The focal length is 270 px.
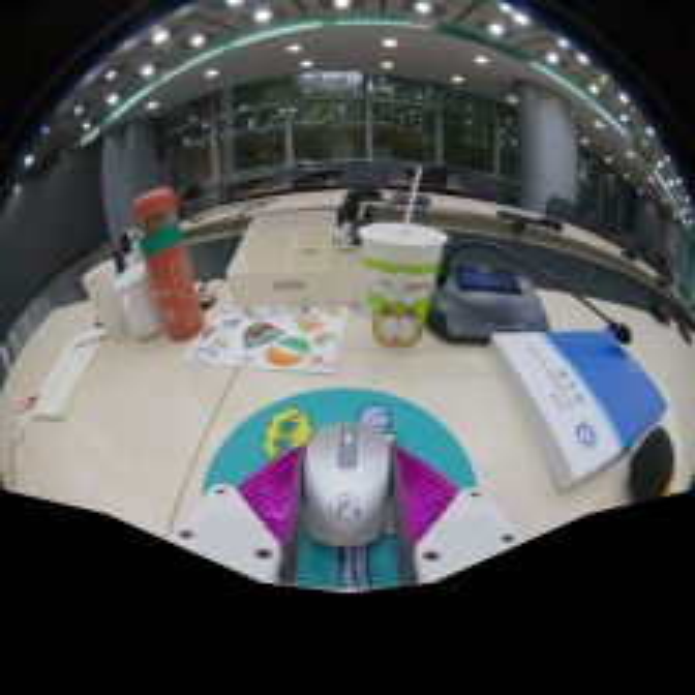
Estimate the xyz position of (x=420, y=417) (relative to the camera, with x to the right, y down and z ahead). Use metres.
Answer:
(0.067, 0.065, 0.239)

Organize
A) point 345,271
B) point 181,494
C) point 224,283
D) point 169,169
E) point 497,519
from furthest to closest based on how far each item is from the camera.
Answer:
point 169,169 → point 224,283 → point 345,271 → point 181,494 → point 497,519

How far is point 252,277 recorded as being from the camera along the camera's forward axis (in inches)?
15.51

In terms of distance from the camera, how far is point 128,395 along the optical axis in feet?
0.858

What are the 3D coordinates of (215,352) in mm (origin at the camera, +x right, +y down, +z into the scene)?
(-174, 7, 328)

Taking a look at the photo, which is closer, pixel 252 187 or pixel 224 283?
pixel 224 283

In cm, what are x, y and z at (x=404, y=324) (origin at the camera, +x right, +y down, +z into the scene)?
(6.1, -2.4, 28.5)

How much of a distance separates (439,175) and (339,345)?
2621mm

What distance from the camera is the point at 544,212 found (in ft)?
7.859

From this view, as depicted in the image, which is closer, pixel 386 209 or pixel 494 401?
pixel 494 401

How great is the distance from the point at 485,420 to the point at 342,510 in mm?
177

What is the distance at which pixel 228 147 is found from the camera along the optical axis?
3.525 metres

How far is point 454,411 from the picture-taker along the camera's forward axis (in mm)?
245

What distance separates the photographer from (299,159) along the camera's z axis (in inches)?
154.29

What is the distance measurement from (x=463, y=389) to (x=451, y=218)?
1.279 meters

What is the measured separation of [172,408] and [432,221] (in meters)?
1.396

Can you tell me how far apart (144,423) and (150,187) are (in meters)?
5.393

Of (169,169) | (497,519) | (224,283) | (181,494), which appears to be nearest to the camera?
(497,519)

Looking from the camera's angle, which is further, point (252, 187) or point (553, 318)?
point (252, 187)

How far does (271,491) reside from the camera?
0.330 ft

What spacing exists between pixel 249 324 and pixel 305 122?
4984 millimetres

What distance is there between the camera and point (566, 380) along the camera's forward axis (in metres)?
0.228

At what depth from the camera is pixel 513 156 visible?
11.315 feet
